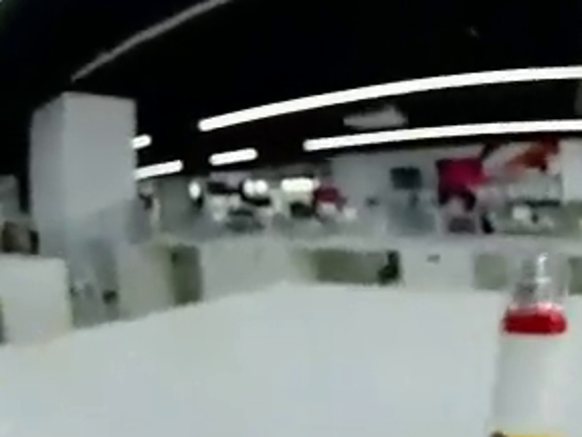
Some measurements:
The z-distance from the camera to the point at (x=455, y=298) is 73.6 cm.
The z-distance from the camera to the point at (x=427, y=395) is 38.0 cm.
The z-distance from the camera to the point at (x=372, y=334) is 66.1 cm.
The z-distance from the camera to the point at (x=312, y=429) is 37.0 cm.
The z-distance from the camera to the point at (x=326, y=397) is 44.4 cm.
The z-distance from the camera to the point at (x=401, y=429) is 32.4 cm.
